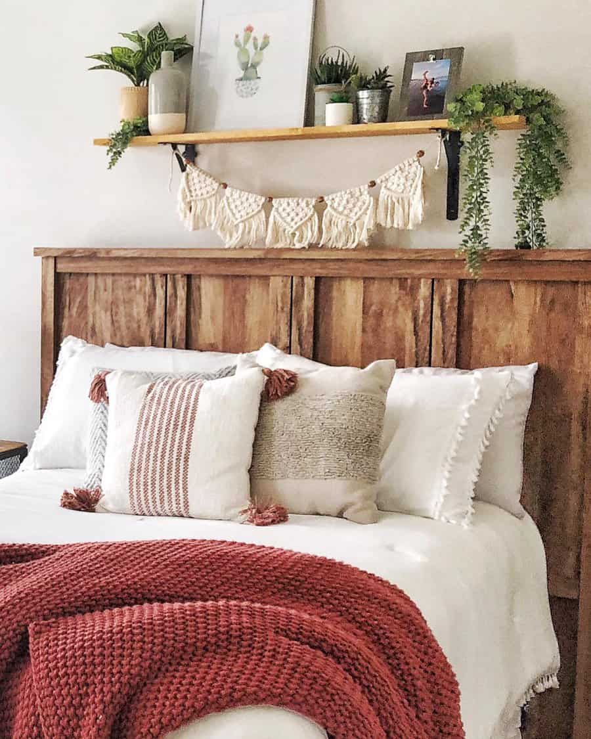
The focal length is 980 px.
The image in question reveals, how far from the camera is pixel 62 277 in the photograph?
3.26 m

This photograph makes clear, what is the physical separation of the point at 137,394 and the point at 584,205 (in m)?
1.28

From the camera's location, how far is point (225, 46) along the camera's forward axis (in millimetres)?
2990

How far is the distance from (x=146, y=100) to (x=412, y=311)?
43.7 inches

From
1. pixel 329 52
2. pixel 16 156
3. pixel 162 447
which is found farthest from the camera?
pixel 16 156

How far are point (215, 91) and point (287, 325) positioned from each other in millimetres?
769

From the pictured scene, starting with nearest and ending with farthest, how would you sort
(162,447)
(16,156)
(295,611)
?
(295,611)
(162,447)
(16,156)

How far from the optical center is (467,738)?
6.05 feet

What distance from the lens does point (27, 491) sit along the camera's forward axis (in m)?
2.53

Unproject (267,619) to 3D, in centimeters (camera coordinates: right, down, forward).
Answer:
(-4, 37, 146)

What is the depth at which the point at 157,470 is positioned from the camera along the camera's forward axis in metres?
2.33

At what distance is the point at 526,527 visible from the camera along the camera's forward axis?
97.0 inches

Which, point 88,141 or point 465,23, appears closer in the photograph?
point 465,23

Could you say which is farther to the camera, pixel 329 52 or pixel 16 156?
pixel 16 156

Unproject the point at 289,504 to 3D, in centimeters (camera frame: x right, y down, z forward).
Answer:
(-1, 32, 232)

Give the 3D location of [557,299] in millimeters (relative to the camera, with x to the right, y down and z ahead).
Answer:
(686, -182, 2551)

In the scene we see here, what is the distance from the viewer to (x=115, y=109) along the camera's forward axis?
10.5 feet

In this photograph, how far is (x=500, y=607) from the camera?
7.04 feet

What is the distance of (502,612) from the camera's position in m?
2.16

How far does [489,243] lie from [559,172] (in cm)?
27

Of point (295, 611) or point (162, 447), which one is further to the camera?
point (162, 447)

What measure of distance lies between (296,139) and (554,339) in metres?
0.98

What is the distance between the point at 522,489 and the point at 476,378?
0.37m
